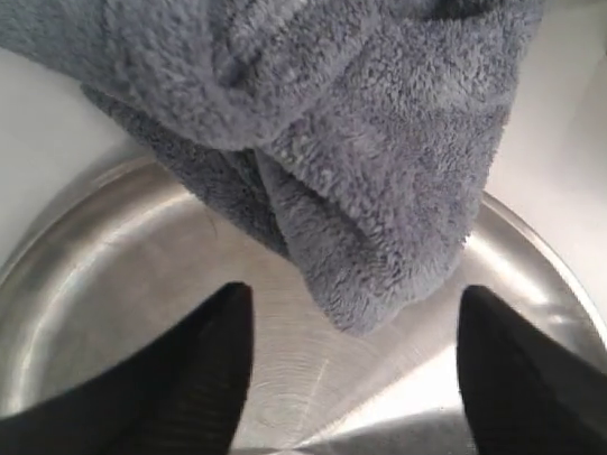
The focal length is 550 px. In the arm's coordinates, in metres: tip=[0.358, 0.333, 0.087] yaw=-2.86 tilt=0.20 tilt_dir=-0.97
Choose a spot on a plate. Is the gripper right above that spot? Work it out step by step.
Plate: at (92, 276)
Spot straight below the gripper: (360, 302)
Gap right in the image ~ -0.107 m
Gap up in the image ~ -0.016 m, after correcting for the viewing angle (in raw pixels, the point is above the landing spot)
Image right, in the arm's axes = (cos(yaw), sin(yaw)) = (cos(-2.86), sin(-2.86)) = (-0.961, -0.278)
Image up, in the arm's axes = (-sin(yaw), cos(yaw)) = (0.278, -0.961)
Move = gap right * image right + gap up * image up = -0.107 * (-0.961, -0.278) + (-0.016) * (0.278, -0.961) = (0.098, 0.045) m
Goal = tip + move = (0.358, 0.333) + (0.098, 0.045) = (0.456, 0.378) m
Length of the move = sqrt(0.098**2 + 0.045**2) = 0.108 m
Lined up (within 0.02 m)? 0.108 >= 0.02, so no
